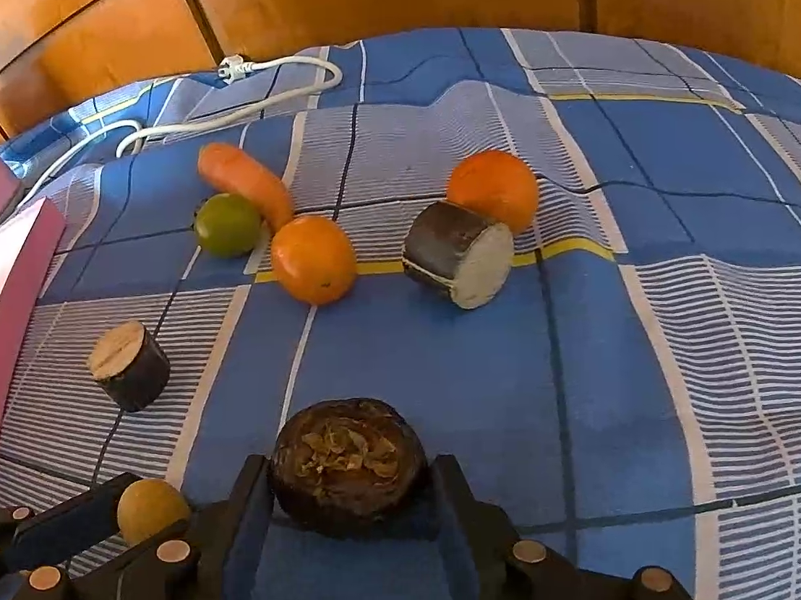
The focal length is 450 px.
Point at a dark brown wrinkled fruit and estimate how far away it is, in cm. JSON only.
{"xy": [349, 463], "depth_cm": 10.7}
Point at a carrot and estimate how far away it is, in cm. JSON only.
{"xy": [224, 164], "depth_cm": 23.6}
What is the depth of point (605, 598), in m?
0.07
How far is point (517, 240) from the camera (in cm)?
17.3
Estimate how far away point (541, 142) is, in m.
0.21
